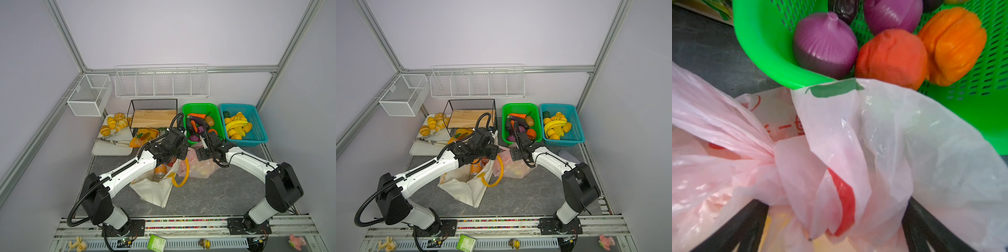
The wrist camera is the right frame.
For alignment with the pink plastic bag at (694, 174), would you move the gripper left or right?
Left.
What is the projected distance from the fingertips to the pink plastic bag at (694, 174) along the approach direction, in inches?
Approximately 0.3 in.
